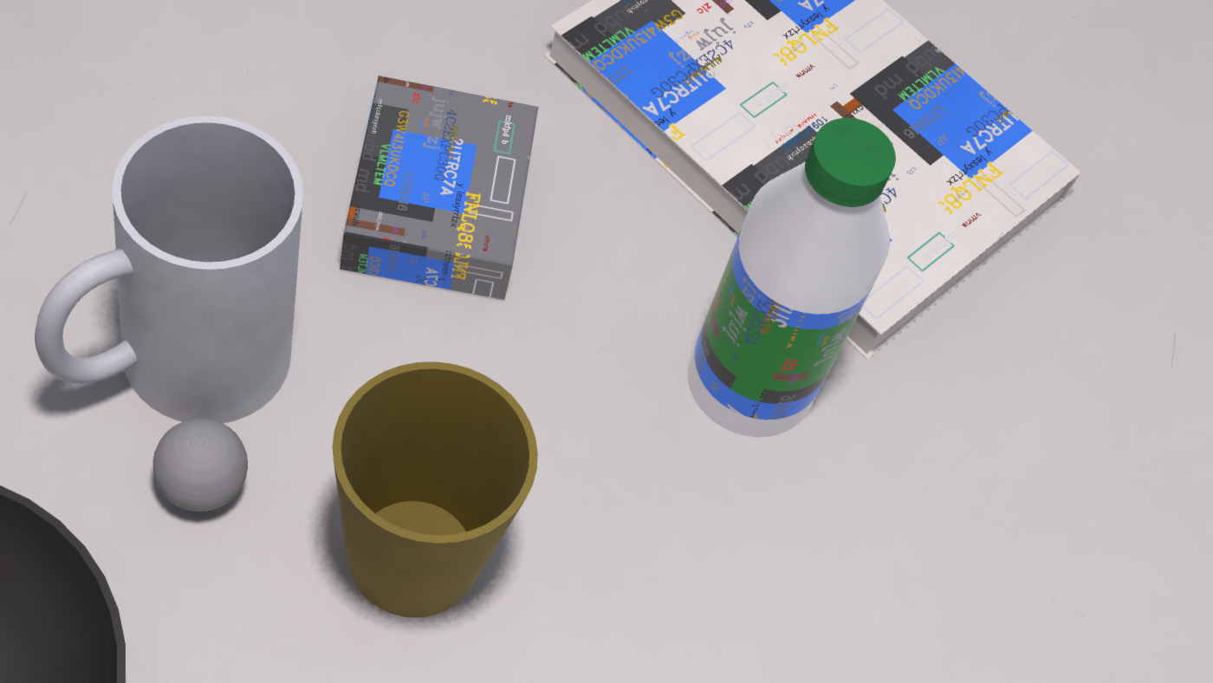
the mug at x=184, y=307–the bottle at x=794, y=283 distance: 0.22 meters.
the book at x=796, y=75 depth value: 0.92 meters.
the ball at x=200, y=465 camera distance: 0.76 meters.
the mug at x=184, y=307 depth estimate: 0.73 meters.
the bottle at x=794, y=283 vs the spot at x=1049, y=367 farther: The spot at x=1049, y=367.
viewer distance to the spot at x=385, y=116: 0.86 meters.
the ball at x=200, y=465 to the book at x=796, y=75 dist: 0.33 meters.
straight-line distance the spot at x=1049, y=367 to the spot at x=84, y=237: 0.42 meters.
